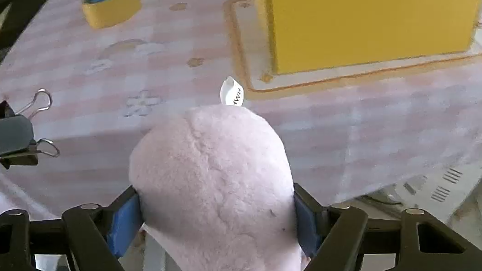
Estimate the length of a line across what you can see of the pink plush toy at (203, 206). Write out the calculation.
Real span ≈ 5.4 cm
Edges: (144, 217), (294, 191)
Span in pixels = √((294 − 144)² + (217 − 191)²) = 152 px
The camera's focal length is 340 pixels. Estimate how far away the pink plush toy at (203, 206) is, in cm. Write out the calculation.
Depth = focal length × real span ÷ span in pixels = 340 × 5.4 ÷ 152 = 12.1 cm
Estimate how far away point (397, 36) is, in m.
0.300
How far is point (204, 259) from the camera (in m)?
0.106
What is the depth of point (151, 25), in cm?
44.7
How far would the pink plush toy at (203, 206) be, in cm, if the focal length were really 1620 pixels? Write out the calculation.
Depth = focal length × real span ÷ span in pixels = 1620 × 5.4 ÷ 152 = 57.6 cm
